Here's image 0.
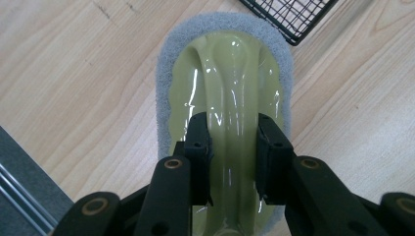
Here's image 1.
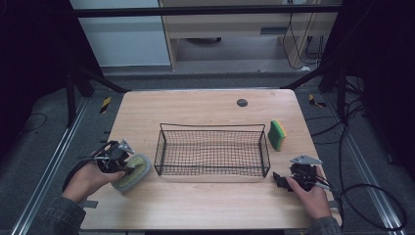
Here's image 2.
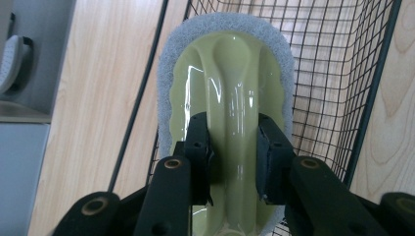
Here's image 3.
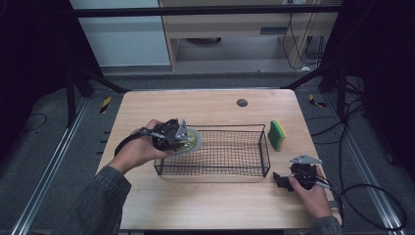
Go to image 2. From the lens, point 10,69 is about 55.3 inches away.
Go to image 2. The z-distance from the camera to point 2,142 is 41.6 inches.
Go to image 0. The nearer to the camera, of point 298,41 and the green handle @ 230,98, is the green handle @ 230,98.
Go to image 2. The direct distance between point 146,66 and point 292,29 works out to 7.5 inches.
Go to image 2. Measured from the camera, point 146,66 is 11.7 inches away.
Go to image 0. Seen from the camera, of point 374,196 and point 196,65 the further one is point 374,196.
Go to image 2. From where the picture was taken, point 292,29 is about 8.6 inches away.
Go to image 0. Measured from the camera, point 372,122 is 6.4 inches away.
